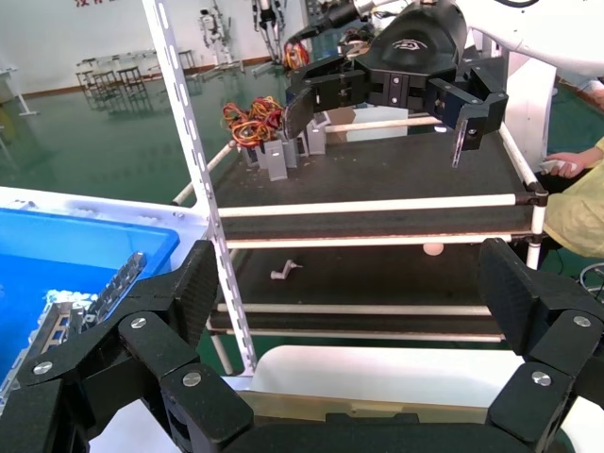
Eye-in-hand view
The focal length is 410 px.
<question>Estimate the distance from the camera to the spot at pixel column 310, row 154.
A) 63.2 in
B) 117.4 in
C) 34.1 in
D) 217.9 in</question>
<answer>A)</answer>
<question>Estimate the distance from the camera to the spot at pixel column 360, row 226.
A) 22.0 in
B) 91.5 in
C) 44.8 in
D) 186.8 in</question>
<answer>C)</answer>
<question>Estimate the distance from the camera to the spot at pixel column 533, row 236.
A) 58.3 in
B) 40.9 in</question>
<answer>B)</answer>
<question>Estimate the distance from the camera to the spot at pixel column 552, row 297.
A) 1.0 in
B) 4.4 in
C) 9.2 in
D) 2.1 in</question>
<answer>B)</answer>
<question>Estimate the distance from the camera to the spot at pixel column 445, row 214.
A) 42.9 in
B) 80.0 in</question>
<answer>A)</answer>
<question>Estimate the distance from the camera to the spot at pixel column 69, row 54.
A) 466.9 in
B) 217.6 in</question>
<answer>B)</answer>
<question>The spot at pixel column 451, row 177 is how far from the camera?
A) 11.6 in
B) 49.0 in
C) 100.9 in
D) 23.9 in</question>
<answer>B)</answer>
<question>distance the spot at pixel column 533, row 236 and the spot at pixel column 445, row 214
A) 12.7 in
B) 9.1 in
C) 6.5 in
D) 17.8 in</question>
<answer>B)</answer>
